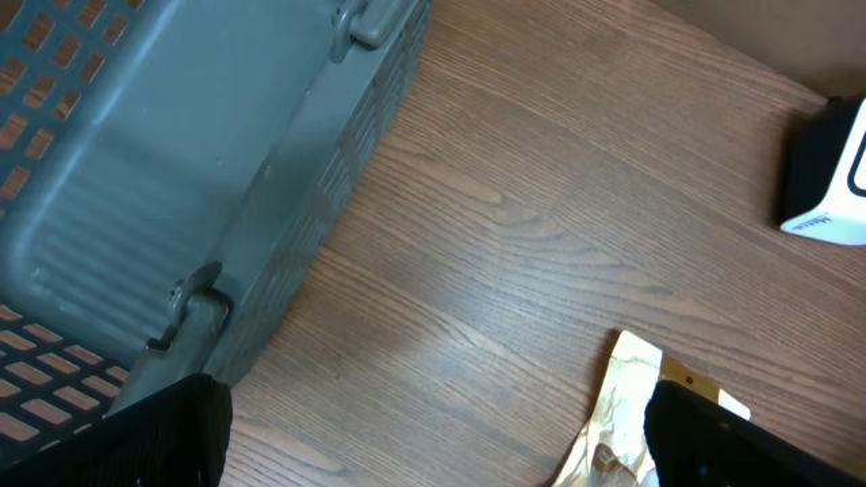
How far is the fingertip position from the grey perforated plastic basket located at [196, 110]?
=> approx 407 millimetres
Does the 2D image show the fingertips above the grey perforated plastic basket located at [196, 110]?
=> no
